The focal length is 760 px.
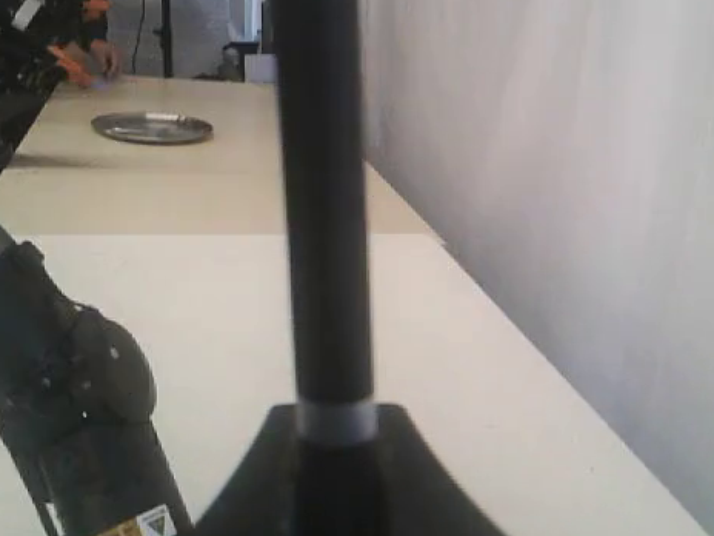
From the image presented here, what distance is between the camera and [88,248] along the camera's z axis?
1006 mm

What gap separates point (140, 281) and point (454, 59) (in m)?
0.739

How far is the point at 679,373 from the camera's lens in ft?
2.459

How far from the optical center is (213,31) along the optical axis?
10.806ft

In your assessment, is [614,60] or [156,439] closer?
[156,439]

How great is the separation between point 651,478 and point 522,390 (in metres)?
0.149

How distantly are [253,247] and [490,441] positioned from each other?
0.506 m

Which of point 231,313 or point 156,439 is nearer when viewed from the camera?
point 156,439

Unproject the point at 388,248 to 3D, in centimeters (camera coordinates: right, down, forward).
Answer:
(4.6, -2.8, 111.6)

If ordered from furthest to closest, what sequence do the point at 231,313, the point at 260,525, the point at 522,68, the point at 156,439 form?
the point at 522,68, the point at 231,313, the point at 156,439, the point at 260,525

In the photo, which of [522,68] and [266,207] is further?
[266,207]

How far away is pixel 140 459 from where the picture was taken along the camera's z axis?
1.209 feet

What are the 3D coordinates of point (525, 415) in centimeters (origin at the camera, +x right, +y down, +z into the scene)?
(15.9, 13.9, 72.7)

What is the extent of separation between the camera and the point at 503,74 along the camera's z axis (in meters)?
1.162

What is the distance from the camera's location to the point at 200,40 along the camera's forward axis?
325.6 cm

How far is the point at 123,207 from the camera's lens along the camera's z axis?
1181 millimetres

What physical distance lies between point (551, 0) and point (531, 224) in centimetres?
29.5

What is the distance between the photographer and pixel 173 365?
744 millimetres

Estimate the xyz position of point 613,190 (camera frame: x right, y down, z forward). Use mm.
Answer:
(286, -87, 866)

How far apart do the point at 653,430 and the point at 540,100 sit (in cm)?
46.8

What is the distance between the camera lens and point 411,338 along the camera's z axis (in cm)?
85.3

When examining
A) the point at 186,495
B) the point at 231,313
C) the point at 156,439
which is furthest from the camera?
the point at 231,313

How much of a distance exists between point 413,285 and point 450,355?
0.604 ft
